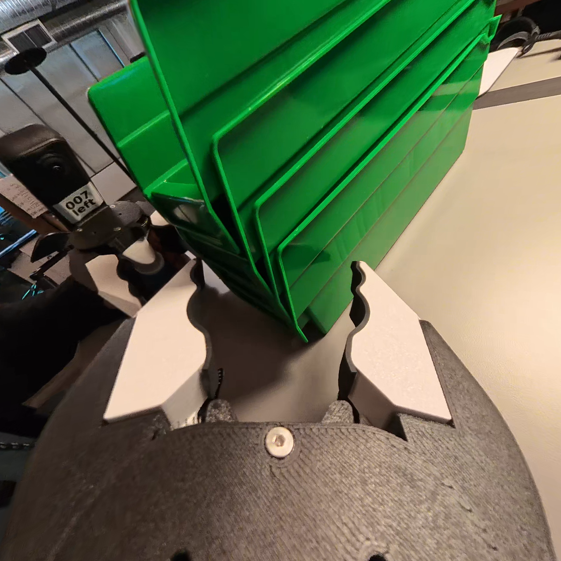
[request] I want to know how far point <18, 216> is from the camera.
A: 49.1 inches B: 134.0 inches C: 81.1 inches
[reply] C
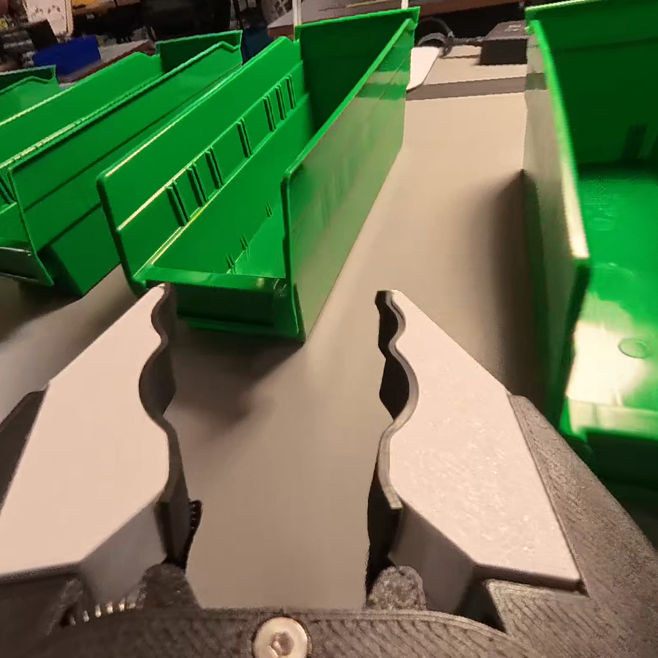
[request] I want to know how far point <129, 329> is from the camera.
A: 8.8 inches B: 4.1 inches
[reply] B
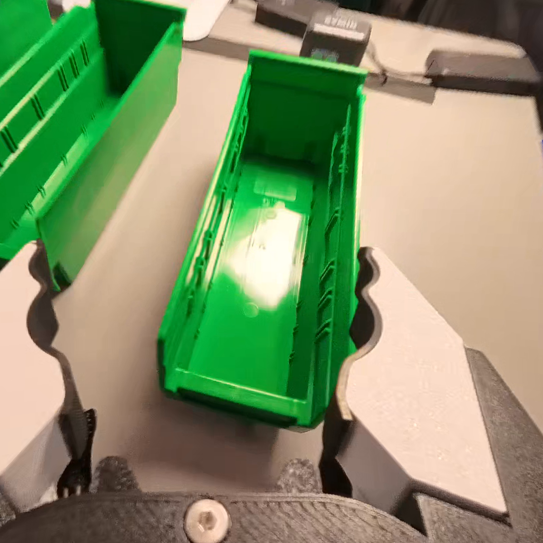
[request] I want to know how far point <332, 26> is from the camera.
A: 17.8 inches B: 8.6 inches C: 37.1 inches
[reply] A
